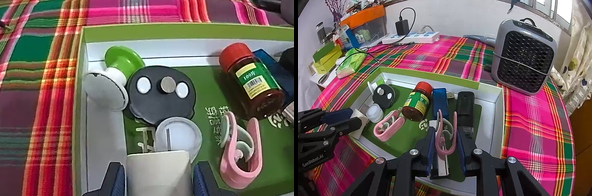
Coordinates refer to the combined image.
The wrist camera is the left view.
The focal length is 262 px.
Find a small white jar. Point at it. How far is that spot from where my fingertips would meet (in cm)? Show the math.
Where the fingertips would meet: pixel (156, 170), depth ~ 13.1 cm
Small white jar: pixel (179, 134), depth ~ 14.6 cm
Ahead = object depth - fingertip depth = 14.6 - 13.1 = 1.5 cm
Right of the fingertips ~ 1.3 cm
Down from the fingertips ~ -1.7 cm
Straight-line distance = sqrt(ahead**2 + right**2 + down**2) = sqrt(1.5**2 + 1.3**2 + (-1.7)**2) = 2.6 cm
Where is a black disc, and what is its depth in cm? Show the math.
Position in the image: (162, 94)
Edge pixels: (129, 98), (195, 92)
Span in the image = sqrt((195 - 129)**2 + (98 - 92)**2) = 66 px
Real span ~ 4.4 cm
Depth = focal length * real span / span in the image = 262 * 4.4 / 66 = 17.5 cm
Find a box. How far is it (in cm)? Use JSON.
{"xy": [200, 32], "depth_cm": 20.1}
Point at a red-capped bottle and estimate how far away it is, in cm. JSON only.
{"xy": [251, 83], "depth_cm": 16.7}
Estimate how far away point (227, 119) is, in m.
0.16
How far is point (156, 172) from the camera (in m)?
0.12
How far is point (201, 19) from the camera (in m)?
0.27
